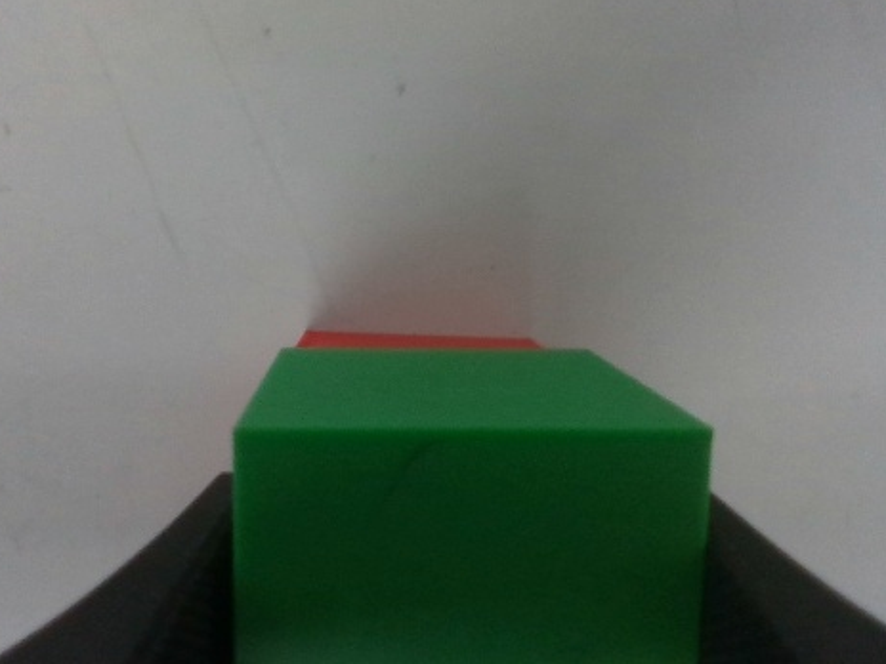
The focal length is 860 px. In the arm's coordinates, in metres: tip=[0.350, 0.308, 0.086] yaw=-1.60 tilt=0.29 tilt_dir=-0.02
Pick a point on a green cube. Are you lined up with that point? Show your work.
Green cube: pixel (468, 502)
Spot straight below the gripper: (448, 549)
Gap right in the picture ≈ 0.002 m
Gap up in the picture ≈ 0.013 m
Picture right, in the arm's axes = (cos(yaw), sin(yaw)) = (cos(-1.60), sin(-1.60)) = (-0.029, -1.000)
Picture up, in the arm's axes = (-sin(yaw), cos(yaw)) = (1.000, -0.029)
Move = gap right × picture right + gap up × picture up = 0.002 × (-0.029, -1.000) + 0.013 × (1.000, -0.029) = (0.013, -0.002) m
Target = tip + move = (0.350, 0.308) + (0.013, -0.002) = (0.363, 0.306) m
Length of the move = √(0.013² + (-0.002)²) = 0.013 m
Lined up (within 0.02 m)? 0.013 < 0.02, so yes
